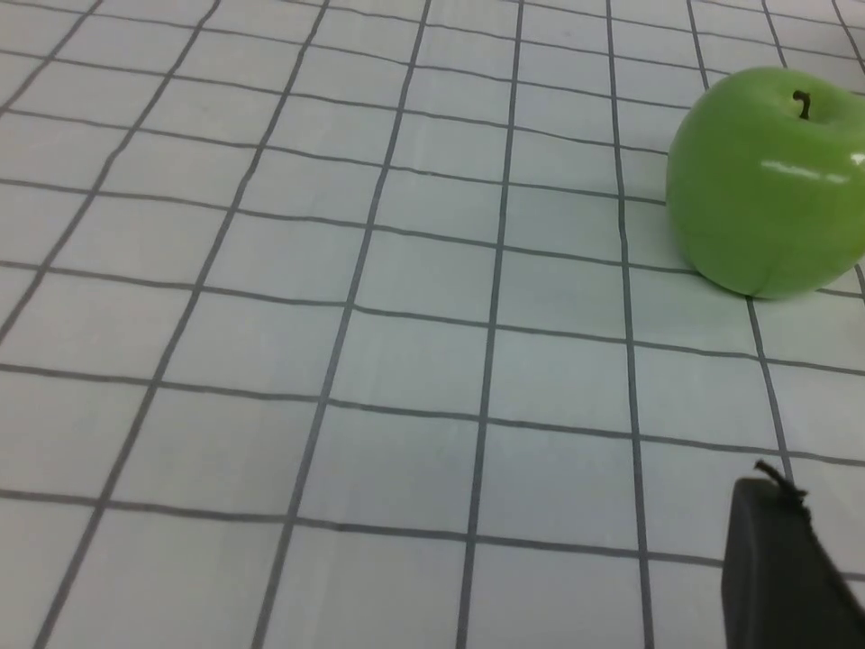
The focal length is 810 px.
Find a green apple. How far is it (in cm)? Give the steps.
Location: (783, 150)
Edge pixels: (733, 290), (823, 80)
Apparent size = √((823 - 733)² + (290 - 80)²) = 228 px
Physical size ≈ 7.8 cm
Depth = focal length · physical size / apparent size = 810 · 7.8 / 228 = 27.7 cm
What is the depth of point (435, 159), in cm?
33.6
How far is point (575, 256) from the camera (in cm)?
31.0
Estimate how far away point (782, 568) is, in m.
0.092
